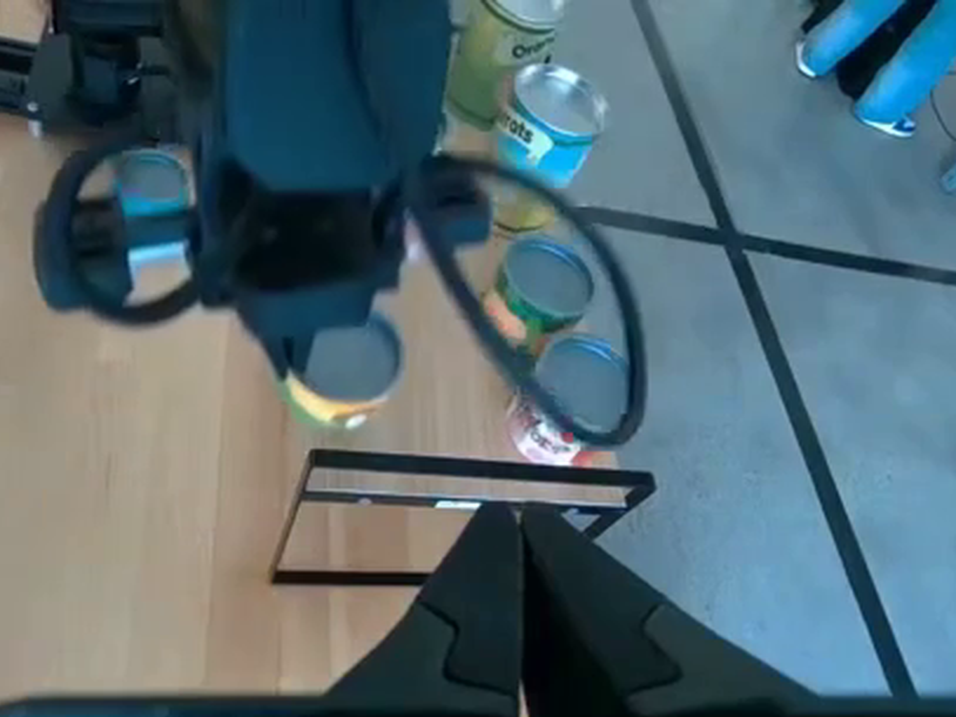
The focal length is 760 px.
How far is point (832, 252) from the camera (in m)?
2.501
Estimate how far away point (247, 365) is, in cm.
60.7
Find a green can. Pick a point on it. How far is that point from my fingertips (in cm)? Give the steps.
Where the fingertips would meet: at (507, 546), depth ≈ 10.9 cm
Green can: at (539, 297), depth ≈ 45.7 cm
Ahead = object depth - fingertip depth = 45.7 - 10.9 = 34.8 cm
Right of the fingertips ≈ 5.3 cm
Down from the fingertips ≈ -9.2 cm
Distance = √(ahead² + right² + down²) = √(34.8² + 5.3² + (-9.2)²) = 36.4 cm
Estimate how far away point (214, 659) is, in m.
0.489
